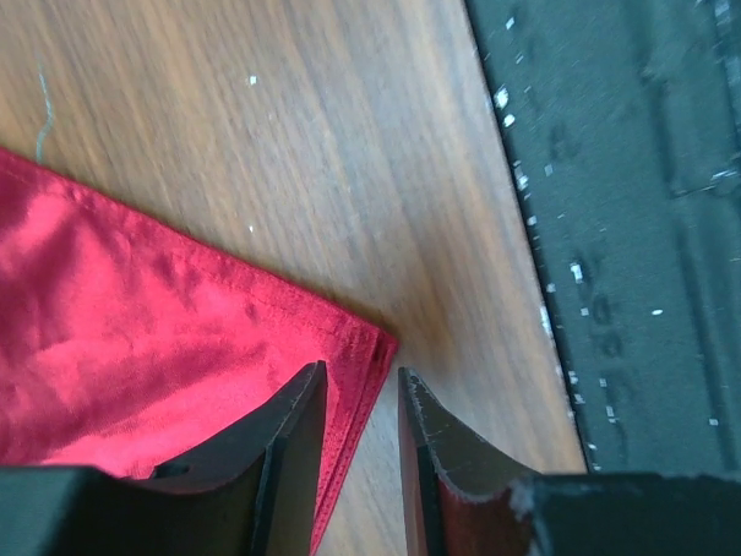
<question>What distance lies between the red napkin at <136, 339> and the tips of the gripper? (in inches) Reply in plain English.</question>
<answer>From the end effector fingertips to the red napkin at <136, 339> it is 3.9 in.</answer>
